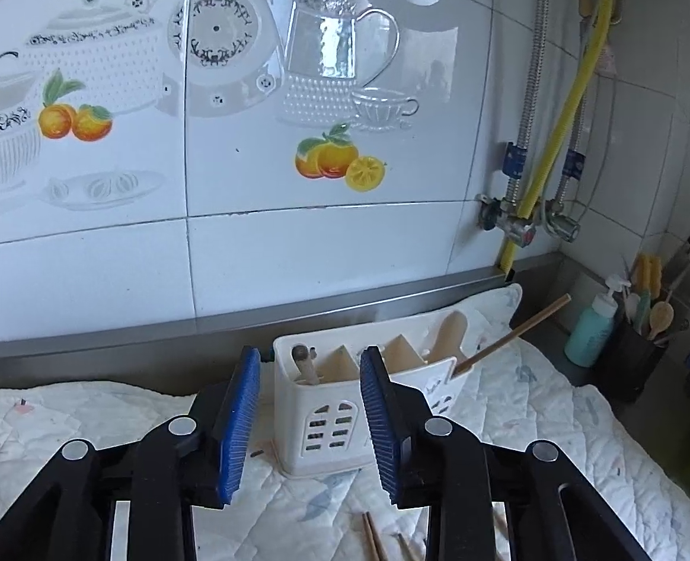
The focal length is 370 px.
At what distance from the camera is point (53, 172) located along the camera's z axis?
8.52 inches

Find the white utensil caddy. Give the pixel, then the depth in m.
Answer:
(336,415), 0.287 m

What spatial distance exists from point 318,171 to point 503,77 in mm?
277

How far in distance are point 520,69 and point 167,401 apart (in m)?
0.579

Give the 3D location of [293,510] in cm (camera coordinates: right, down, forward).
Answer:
(-4.4, 21.9, 29.5)

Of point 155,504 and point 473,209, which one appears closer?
point 155,504

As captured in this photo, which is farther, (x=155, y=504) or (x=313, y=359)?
(x=313, y=359)

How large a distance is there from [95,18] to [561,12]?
0.594 metres

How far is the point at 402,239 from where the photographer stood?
43.0cm

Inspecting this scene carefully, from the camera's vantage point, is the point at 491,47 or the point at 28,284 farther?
the point at 491,47

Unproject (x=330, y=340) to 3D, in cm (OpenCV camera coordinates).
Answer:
(-1.3, 5.4, 32.6)

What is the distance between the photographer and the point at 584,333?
1.703 feet

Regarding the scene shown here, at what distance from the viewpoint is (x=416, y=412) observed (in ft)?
0.296

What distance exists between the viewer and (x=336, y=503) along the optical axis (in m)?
0.309

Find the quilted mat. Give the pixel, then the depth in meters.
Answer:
[574,433], 0.394 meters

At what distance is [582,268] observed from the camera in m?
0.596

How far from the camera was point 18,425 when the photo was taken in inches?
9.93

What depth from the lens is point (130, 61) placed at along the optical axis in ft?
0.680

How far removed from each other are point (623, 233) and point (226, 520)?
28.27 inches
